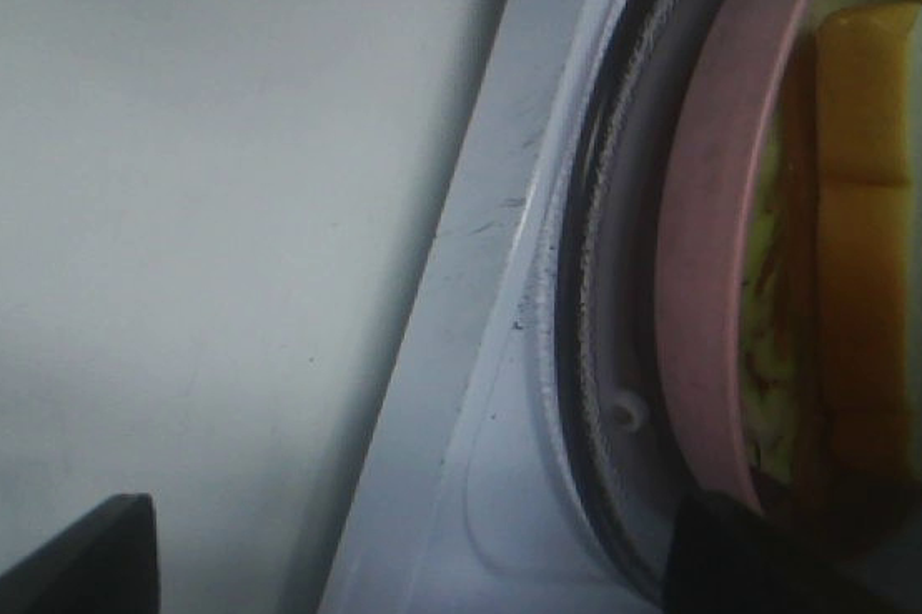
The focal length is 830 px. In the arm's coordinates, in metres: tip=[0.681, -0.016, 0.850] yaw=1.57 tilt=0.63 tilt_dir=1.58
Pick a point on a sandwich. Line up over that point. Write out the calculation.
Sandwich: pixel (864, 237)
Where the gripper would land: (158, 351)
Gap right in the image ≈ 0.148 m
Gap up in the image ≈ 0.024 m
Image right, in the arm's axes = (cos(yaw), sin(yaw)) = (cos(1.57), sin(1.57)) = (0.001, 1.000)
Image up, in the arm's axes = (-sin(yaw), cos(yaw)) = (-1.000, 0.001)
Move = gap right × image right + gap up × image up = 0.148 × (0.001, 1.000) + 0.024 × (-1.000, 0.001) = (-0.024, 0.148) m
New position = tip + move = (0.681, -0.016) + (-0.024, 0.148) = (0.657, 0.132) m
Distance to move = √((-0.024)² + 0.148²) = 0.150 m
Lined up before the move (within 0.02 m)? 0.150 ≥ 0.02, so no
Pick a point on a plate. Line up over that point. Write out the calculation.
Plate: pixel (714, 268)
Where the gripper would land: (158, 351)
Gap right in the image ≈ 0.103 m
Gap up in the image ≈ 0.021 m
Image right, in the arm's axes = (cos(yaw), sin(yaw)) = (cos(1.57), sin(1.57)) = (0.001, 1.000)
Image up, in the arm's axes = (-sin(yaw), cos(yaw)) = (-1.000, 0.001)
Move = gap right × image right + gap up × image up = 0.103 × (0.001, 1.000) + 0.021 × (-1.000, 0.001) = (-0.021, 0.103) m
New position = tip + move = (0.681, -0.016) + (-0.021, 0.103) = (0.660, 0.087) m
Distance to move = √((-0.021)² + 0.103²) = 0.105 m
Lined up before the move (within 0.02 m)? 0.105 ≥ 0.02, so no
